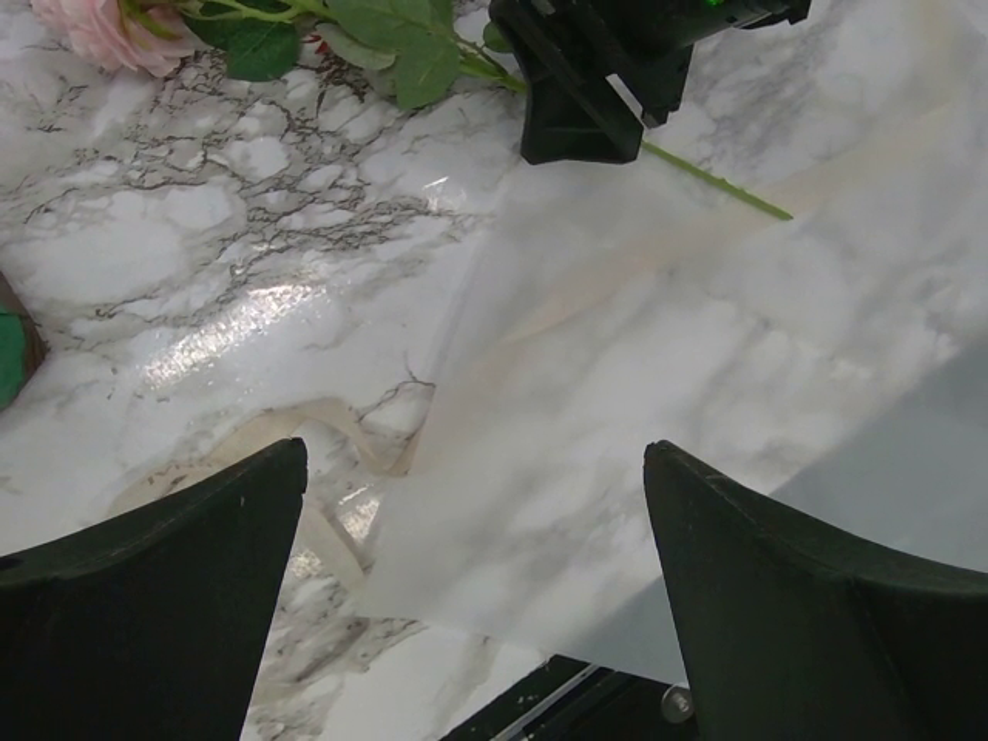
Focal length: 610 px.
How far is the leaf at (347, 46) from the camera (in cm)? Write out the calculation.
Real size ~ 3.7 cm
Opposite edges: (316, 32), (387, 65)
Apparent size = sqrt((387 - 316)**2 + (65 - 32)**2) = 78 px
Depth = focal length * real size / apparent size = 610 * 3.7 / 78 = 28.9 cm
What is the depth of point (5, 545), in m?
0.31
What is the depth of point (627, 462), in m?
0.41
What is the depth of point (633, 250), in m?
0.40
